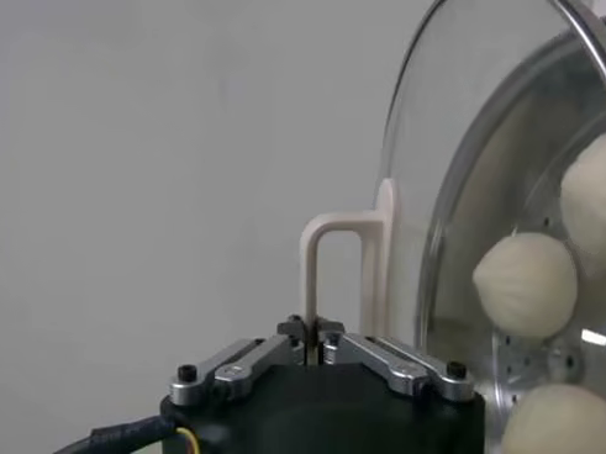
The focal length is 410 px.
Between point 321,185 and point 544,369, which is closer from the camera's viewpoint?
point 544,369

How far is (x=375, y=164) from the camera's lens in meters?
0.539

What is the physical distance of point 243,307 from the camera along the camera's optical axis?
56.6cm

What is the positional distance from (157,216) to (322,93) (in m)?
0.271

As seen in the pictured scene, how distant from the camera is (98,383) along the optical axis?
574 mm

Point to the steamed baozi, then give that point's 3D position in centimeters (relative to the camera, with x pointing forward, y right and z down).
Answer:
(525, 285), at (28.0, 15.1, 4.0)

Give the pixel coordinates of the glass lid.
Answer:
(506, 111)

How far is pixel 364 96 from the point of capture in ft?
1.726

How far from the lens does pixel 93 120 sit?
1.675 feet

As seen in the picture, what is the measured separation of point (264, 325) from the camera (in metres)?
0.574

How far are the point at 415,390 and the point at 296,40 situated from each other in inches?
18.47

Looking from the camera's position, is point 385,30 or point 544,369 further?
point 385,30

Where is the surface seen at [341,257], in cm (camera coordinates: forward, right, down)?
(56.0, 5.2, 4.1)

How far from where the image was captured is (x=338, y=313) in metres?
0.574

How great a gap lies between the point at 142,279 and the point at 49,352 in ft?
0.579

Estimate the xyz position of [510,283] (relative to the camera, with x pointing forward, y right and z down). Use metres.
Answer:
(0.286, 0.144, 0.039)

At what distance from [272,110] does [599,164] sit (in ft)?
1.256

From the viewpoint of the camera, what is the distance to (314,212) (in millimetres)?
548
